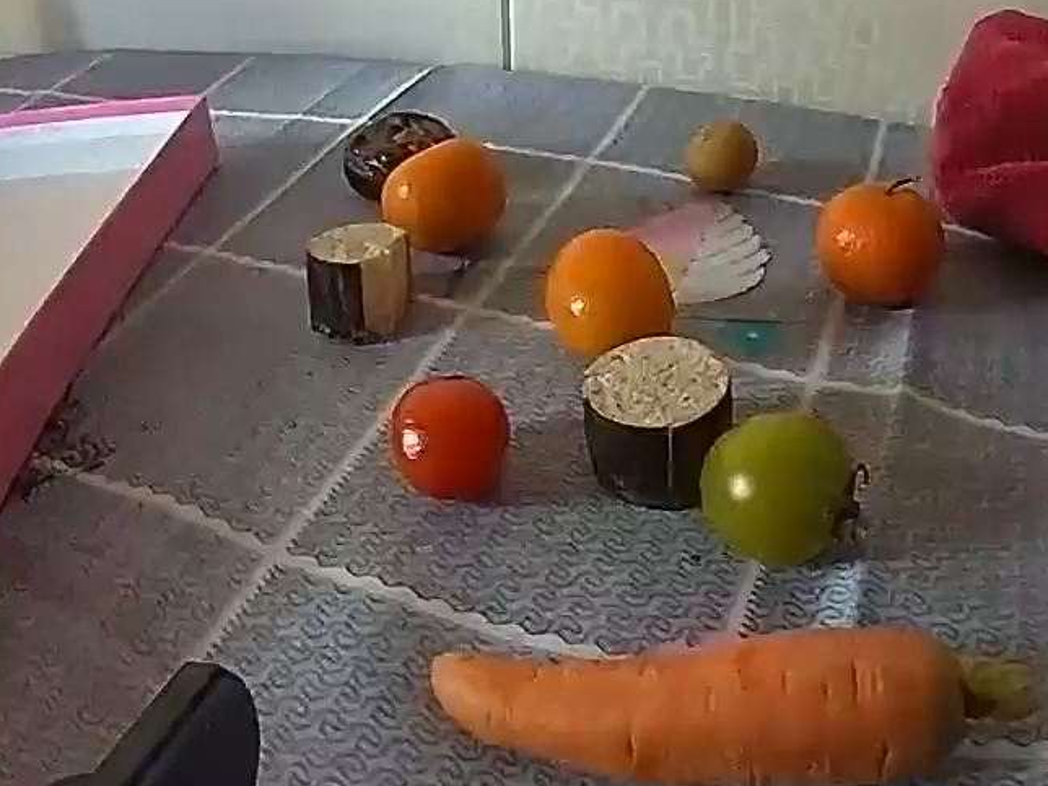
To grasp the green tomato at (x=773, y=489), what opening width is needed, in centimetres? roughly 3.3 centimetres
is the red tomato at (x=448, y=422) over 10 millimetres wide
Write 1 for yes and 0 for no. 1
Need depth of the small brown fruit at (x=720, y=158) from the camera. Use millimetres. roughly 345 millimetres
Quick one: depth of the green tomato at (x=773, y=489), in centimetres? roughly 20.7 centimetres
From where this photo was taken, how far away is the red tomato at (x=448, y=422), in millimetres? roughly 224 millimetres
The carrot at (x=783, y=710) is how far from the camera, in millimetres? roughly 163 millimetres
